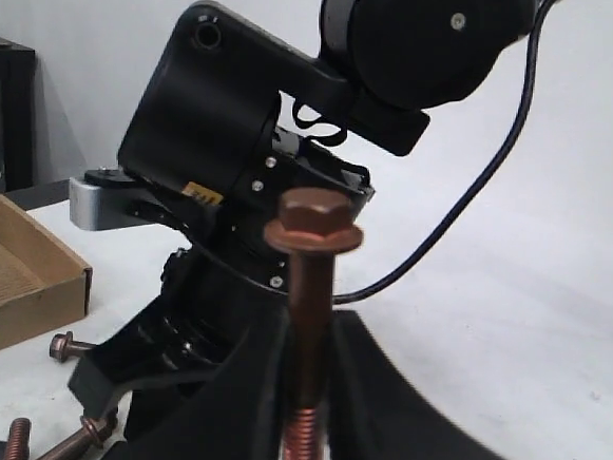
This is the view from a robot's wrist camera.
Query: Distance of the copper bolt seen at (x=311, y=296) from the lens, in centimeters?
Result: About 10.3 centimeters.
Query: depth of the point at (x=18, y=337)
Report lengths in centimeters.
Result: Close to 34.4 centimeters.
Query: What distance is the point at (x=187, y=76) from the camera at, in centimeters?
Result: Looks like 20.1 centimeters.
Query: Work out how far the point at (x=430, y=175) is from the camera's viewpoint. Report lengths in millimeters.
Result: It's roughly 801 millimeters from the lens.
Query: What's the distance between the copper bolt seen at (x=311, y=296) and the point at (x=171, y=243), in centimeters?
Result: Roughly 42.4 centimeters in a straight line.
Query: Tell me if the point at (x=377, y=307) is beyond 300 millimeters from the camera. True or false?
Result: true
